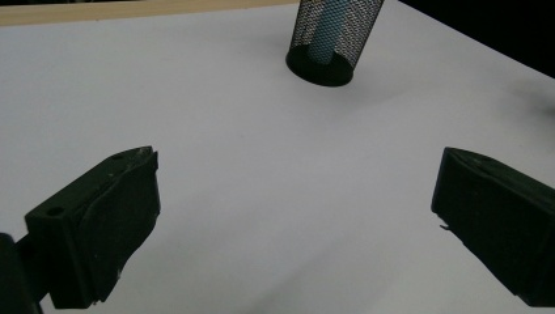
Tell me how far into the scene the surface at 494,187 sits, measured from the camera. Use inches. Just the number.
2.8
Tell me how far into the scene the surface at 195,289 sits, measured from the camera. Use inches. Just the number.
6.0
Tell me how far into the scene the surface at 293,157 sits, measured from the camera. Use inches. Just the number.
9.3
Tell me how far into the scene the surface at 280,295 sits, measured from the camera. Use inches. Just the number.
6.3
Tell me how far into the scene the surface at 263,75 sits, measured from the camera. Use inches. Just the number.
12.3
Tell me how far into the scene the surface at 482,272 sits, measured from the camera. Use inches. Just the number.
7.7
